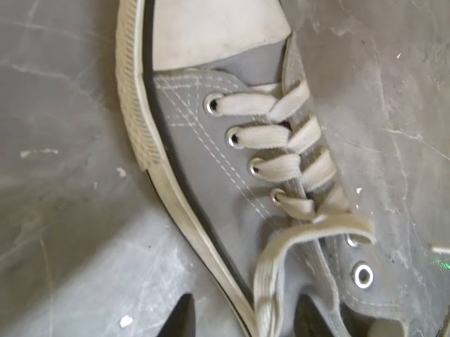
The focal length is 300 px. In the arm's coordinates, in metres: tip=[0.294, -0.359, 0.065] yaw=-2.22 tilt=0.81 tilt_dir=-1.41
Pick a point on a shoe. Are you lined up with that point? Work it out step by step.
Shoe: at (222, 124)
Spot straight below the gripper: (170, 263)
Offset right in the image ≈ 0.007 m
Offset up in the image ≈ 0.059 m
Image right, in the arm's axes = (cos(yaw), sin(yaw)) = (cos(-2.22), sin(-2.22)) = (-0.605, -0.797)
Image up, in the arm's axes = (-sin(yaw), cos(yaw)) = (0.797, -0.605)
Move = offset right * image right + offset up * image up = 0.007 * (-0.605, -0.797) + 0.059 * (0.797, -0.605) = (0.043, -0.041) m
Goal = tip + move = (0.294, -0.359) + (0.043, -0.041) = (0.337, -0.400) m
Distance to move = sqrt(0.043^2 + (-0.041)^2) = 0.059 m
Lined up (within 0.02 m)? 0.059 >= 0.02, so no
